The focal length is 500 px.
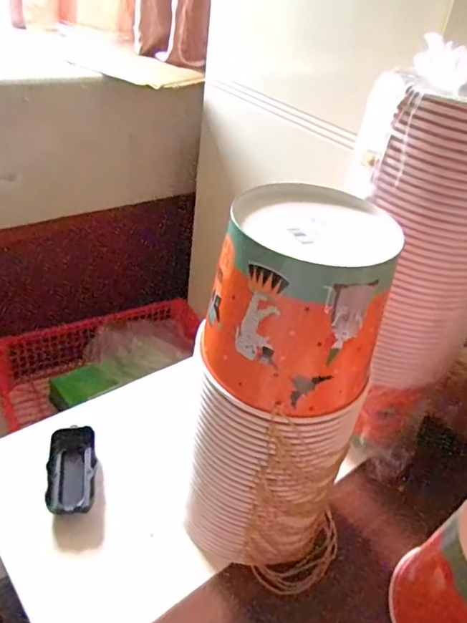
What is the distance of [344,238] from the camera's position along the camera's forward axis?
38.0 cm

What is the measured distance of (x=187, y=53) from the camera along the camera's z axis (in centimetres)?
112.3

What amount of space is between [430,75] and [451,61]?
2.1 centimetres

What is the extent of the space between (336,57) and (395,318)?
549mm

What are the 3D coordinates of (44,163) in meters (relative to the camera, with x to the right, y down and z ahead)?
(-0.418, -0.327, 1.099)

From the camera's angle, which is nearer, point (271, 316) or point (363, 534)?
point (271, 316)

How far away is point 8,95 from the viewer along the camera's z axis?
0.944 metres

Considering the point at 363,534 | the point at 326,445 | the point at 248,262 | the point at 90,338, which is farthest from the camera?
the point at 90,338

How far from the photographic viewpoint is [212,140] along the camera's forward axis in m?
1.033

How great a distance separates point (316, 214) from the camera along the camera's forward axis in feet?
1.350

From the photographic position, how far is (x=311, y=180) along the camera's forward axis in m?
0.944

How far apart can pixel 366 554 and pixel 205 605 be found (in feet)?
0.628

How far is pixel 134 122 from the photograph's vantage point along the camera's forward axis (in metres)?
1.137

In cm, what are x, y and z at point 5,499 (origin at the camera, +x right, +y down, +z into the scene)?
(-24.8, 20.4, 53.9)

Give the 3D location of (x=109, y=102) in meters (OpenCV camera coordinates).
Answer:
(-0.270, -0.454, 1.079)

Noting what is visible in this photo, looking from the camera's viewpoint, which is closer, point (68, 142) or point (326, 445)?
point (326, 445)

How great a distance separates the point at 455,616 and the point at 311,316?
0.309 m

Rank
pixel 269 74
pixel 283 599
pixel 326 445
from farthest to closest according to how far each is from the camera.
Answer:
pixel 269 74, pixel 283 599, pixel 326 445

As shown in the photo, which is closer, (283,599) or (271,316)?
(271,316)

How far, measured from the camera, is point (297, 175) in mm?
957

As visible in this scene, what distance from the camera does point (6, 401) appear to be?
3.684ft

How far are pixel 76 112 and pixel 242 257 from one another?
0.868 m

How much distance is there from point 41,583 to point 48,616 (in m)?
0.031
